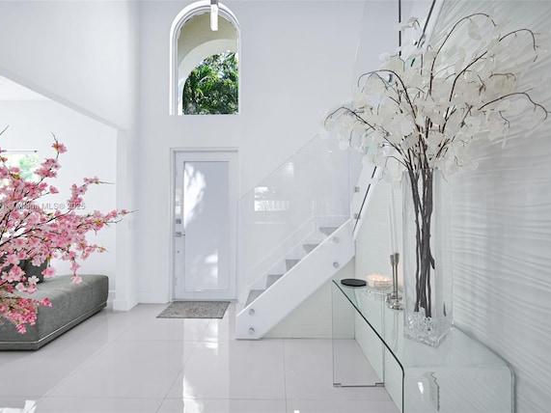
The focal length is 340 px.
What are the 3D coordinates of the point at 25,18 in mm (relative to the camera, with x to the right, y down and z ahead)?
(-1957, -1468, 2663)

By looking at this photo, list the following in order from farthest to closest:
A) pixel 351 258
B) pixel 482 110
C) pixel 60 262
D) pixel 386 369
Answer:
pixel 60 262, pixel 351 258, pixel 386 369, pixel 482 110

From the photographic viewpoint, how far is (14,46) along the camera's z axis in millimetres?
2557

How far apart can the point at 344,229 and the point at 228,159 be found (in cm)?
233

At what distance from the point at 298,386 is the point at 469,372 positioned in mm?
1615

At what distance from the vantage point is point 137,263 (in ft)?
15.8

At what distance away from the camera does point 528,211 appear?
1067 mm

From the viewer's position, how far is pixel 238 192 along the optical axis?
4.98 meters

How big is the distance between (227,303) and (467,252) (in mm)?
3905

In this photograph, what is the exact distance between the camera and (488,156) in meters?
1.26

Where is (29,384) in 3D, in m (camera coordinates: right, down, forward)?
(-1.80, 1.30, 2.49)

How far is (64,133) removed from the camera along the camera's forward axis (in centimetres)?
503

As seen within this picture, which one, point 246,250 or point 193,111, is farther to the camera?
point 193,111

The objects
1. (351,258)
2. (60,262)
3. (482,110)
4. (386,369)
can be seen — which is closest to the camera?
(482,110)

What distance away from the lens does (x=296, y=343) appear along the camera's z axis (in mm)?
3320

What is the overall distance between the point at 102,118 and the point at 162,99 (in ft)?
3.99

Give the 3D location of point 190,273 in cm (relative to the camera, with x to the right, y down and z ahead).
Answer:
(-124, 98, 499)

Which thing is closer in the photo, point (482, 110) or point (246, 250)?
point (482, 110)

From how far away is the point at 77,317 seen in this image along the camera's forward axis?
3764 mm

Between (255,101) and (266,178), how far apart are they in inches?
71.8

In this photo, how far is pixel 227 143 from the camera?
4.95m

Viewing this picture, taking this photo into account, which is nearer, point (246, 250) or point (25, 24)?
point (25, 24)

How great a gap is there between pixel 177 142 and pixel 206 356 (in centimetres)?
308
